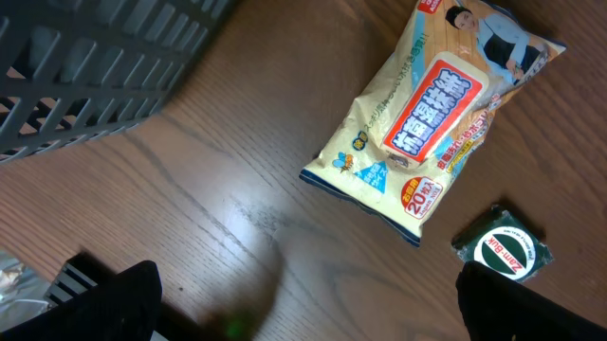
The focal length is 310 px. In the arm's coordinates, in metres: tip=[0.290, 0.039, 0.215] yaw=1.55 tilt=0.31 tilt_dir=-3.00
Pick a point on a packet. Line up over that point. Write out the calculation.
Packet: pixel (389, 164)
Where the gripper would land: (315, 176)
Offset right in the picture ~ 0.066 m
Offset up in the picture ~ 0.013 m
Picture right, in the arm's axes = (cos(yaw), sin(yaw)) = (cos(1.55), sin(1.55)) = (0.021, 1.000)
Picture up, in the arm's axes = (-sin(yaw), cos(yaw)) = (-1.000, 0.021)
Move = offset right * picture right + offset up * picture up = 0.066 * (0.021, 1.000) + 0.013 * (-1.000, 0.021) = (-0.012, 0.066) m
New position = tip + move = (0.290, 0.039) + (-0.012, 0.066) = (0.278, 0.105) m
Length of the move = sqrt((-0.012)**2 + 0.066**2) = 0.067 m
Lined up before moving (within 0.02 m)? 0.067 >= 0.02, so no
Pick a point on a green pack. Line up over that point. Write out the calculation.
Green pack: pixel (496, 242)
Where the gripper would land: (315, 176)
Offset right in the picture ~ 0.174 m
Offset up in the picture ~ -0.062 m
Picture right, in the arm's axes = (cos(yaw), sin(yaw)) = (cos(1.55), sin(1.55)) = (0.021, 1.000)
Picture up, in the arm's axes = (-sin(yaw), cos(yaw)) = (-1.000, 0.021)
Move = offset right * picture right + offset up * picture up = 0.174 * (0.021, 1.000) + (-0.062) * (-1.000, 0.021) = (0.066, 0.173) m
New position = tip + move = (0.290, 0.039) + (0.066, 0.173) = (0.356, 0.212) m
Length of the move = sqrt(0.066**2 + 0.173**2) = 0.185 m
Lined up before moving (within 0.02 m)? 0.185 >= 0.02, so no
